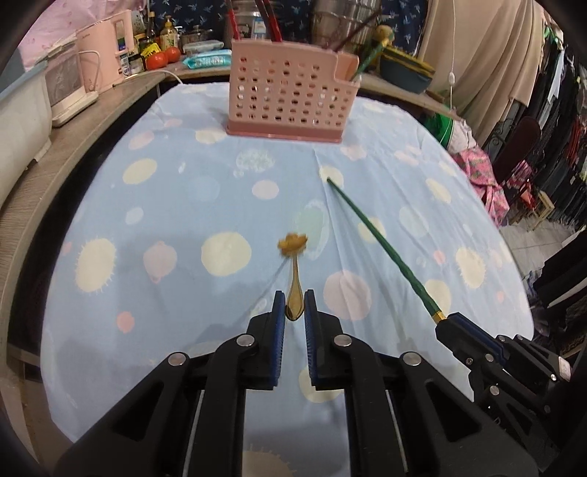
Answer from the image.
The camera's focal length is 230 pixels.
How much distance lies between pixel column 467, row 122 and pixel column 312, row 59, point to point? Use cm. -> 137.5 centimeters
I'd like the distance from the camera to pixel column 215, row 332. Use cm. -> 15.9 centimeters
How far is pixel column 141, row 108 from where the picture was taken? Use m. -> 0.381 meters
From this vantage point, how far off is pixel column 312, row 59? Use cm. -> 22.1 centimeters
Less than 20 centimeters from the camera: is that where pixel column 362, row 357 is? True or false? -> true
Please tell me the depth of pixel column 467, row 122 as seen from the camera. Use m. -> 0.953 meters
